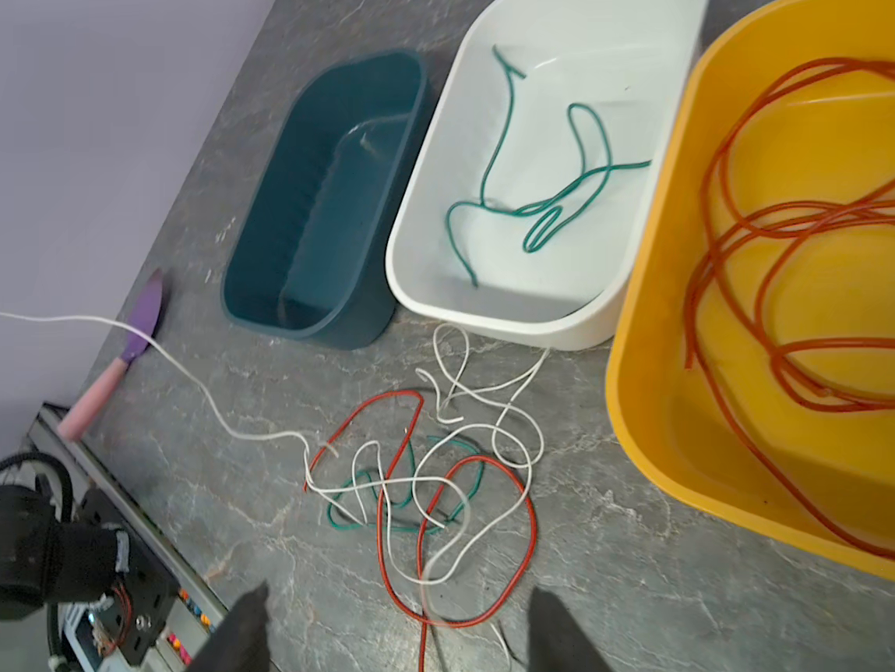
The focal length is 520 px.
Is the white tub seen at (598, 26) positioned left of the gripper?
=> No
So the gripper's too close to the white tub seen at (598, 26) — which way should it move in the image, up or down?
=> Down
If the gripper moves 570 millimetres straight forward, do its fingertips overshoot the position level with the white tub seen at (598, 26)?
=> Yes
